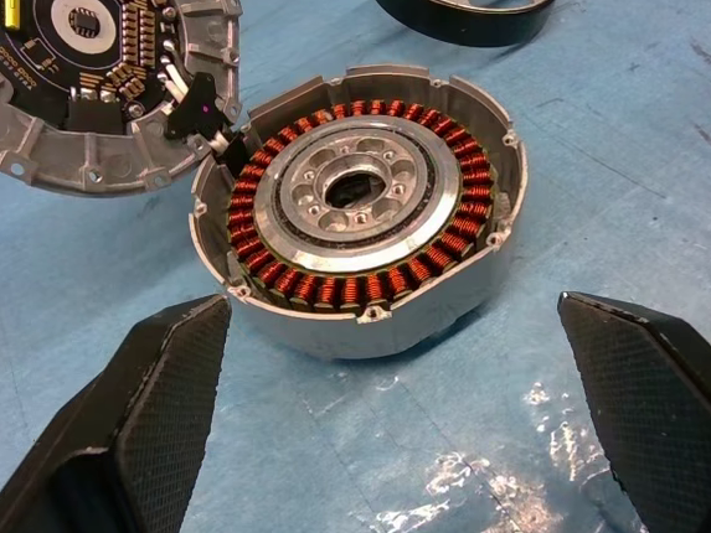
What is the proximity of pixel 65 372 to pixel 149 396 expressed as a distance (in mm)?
113

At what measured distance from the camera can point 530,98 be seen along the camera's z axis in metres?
0.19

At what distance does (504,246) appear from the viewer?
0.396 ft

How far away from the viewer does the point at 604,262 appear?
14.7 cm

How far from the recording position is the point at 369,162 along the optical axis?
15.0 cm

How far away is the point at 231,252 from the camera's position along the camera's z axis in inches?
5.95

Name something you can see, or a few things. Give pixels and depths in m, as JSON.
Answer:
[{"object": "lid", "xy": [80, 65], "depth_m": 0.130}, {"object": "housing wall", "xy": [318, 327], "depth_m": 0.116}]

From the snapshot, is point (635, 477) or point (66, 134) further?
point (66, 134)

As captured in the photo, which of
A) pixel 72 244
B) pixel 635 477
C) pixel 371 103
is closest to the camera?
pixel 635 477

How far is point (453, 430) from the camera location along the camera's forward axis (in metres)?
0.13

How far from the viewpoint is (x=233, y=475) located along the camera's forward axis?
0.13 meters

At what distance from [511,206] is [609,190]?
0.05 metres

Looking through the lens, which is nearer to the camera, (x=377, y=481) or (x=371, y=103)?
(x=377, y=481)

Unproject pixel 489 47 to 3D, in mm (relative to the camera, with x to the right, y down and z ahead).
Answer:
(55, -91, 202)

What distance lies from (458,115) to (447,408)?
0.09 metres

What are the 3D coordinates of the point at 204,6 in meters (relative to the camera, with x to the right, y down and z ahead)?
(-0.047, -0.080, 0.149)

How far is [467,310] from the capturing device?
132 millimetres

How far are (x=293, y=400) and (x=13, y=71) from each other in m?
0.11
